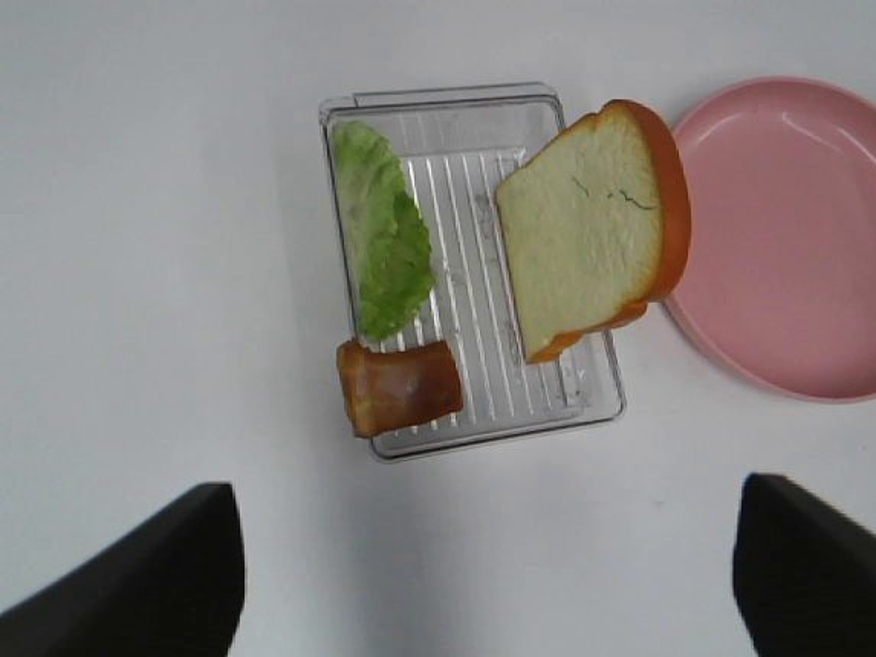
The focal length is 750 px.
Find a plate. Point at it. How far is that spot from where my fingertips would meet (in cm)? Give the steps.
Where the fingertips would meet: pixel (485, 531), depth ≈ 12.1 cm
Plate: pixel (823, 286), depth ≈ 48.0 cm
Forward = object depth − fingertip depth = 48.0 − 12.1 = 35.9 cm
Right of the fingertips ≈ 21.3 cm
Down from the fingertips ≈ -6.1 cm
Distance = √(forward² + right² + down²) = √(35.9² + 21.3² + (-6.1)²) = 42.2 cm
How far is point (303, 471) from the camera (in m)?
0.396
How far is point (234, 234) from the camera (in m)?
0.418
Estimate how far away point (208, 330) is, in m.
0.403
